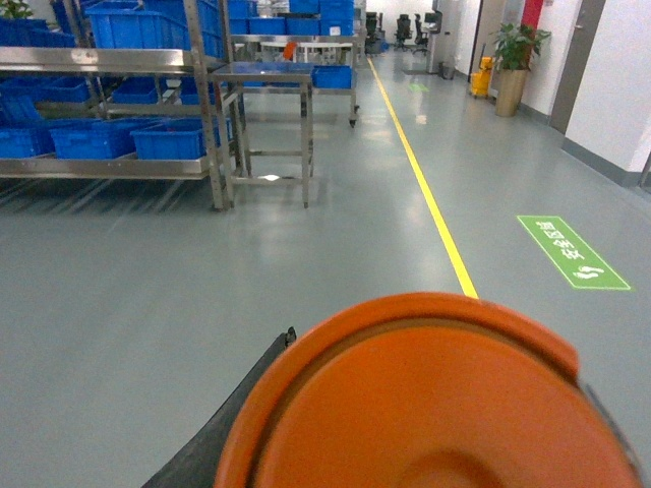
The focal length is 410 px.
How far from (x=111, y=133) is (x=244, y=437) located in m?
2.61

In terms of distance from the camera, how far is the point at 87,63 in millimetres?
1996

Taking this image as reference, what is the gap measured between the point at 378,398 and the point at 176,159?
2442 mm

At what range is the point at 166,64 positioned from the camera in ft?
6.53

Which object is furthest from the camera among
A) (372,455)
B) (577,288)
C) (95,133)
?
(95,133)

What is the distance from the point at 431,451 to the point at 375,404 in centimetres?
1.3

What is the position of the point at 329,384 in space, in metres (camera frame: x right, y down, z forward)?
(-0.001, 0.026, 0.082)

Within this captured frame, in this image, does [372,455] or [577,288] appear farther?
[577,288]

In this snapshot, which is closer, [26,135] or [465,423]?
[465,423]

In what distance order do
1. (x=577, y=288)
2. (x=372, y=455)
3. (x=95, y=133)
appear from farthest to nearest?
(x=95, y=133), (x=577, y=288), (x=372, y=455)

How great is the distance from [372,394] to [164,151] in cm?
245.8

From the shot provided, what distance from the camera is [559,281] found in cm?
196.1

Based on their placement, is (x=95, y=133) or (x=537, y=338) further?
(x=95, y=133)

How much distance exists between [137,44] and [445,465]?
2376 millimetres

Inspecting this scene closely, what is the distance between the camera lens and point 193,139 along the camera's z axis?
7.384 ft

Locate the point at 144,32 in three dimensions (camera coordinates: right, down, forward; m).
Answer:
(-0.896, -1.066, 1.945)

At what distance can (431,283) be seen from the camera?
6.327 feet

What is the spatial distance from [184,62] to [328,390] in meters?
2.29

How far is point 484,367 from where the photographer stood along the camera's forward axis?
0.08m

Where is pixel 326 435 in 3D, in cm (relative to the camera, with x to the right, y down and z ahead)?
(-0.1, 3.5, 7.8)

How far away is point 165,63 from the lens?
1.99m

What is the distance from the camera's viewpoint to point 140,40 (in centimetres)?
196.1

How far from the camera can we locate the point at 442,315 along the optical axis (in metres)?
0.08
